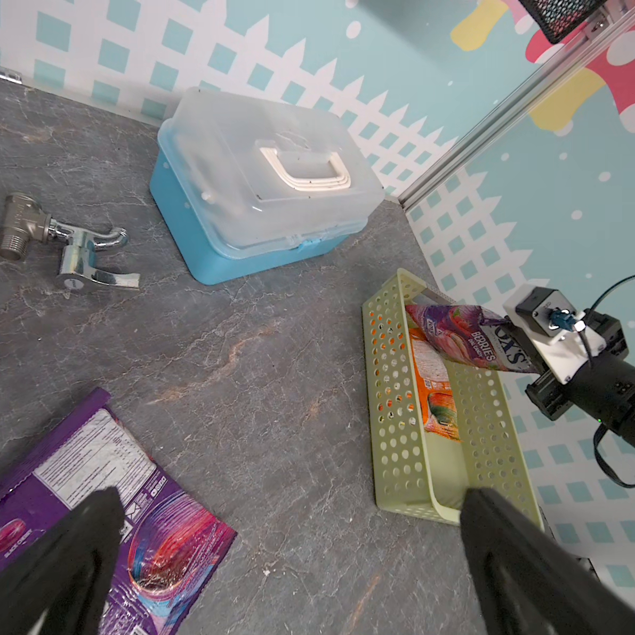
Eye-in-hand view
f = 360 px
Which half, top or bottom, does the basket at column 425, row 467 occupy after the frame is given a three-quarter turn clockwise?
Top.

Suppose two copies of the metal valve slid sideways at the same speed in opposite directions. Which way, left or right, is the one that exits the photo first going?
Left.

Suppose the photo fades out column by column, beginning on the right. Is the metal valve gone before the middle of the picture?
No.

